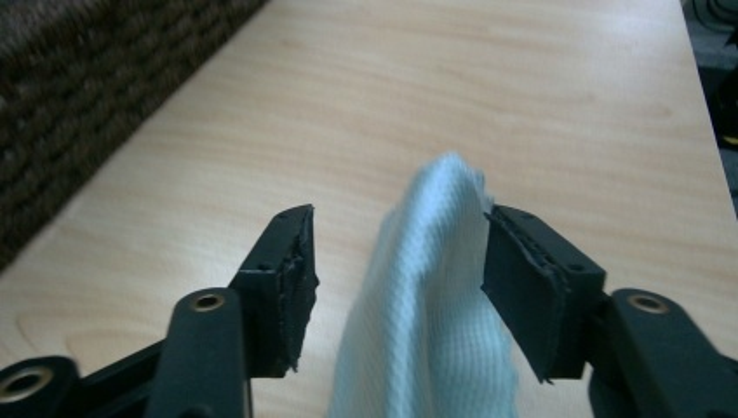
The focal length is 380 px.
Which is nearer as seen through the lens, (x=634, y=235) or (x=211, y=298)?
(x=211, y=298)

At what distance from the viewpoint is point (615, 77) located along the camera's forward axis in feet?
0.80

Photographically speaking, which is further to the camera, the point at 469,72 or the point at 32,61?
the point at 469,72

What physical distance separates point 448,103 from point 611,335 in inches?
7.59

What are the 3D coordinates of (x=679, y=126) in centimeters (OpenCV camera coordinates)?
(18.1, -4.9, 21.8)

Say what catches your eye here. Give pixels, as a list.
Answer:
- pale blue waffle-weave cloth (427, 305)

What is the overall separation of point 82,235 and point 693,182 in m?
0.31

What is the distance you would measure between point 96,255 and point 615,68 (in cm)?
32.4

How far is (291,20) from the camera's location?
0.974 feet

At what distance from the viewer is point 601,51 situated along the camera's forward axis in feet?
0.85

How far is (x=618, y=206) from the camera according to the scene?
0.19 meters

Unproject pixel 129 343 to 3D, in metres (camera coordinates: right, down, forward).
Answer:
(-0.099, 0.056, 0.156)

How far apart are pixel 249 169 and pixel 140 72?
87mm

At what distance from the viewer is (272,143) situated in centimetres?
21.9

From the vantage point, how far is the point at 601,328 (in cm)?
6.6

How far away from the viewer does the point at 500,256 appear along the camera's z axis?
91 mm

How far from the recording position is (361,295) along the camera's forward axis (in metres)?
0.16

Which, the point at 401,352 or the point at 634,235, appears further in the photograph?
the point at 634,235
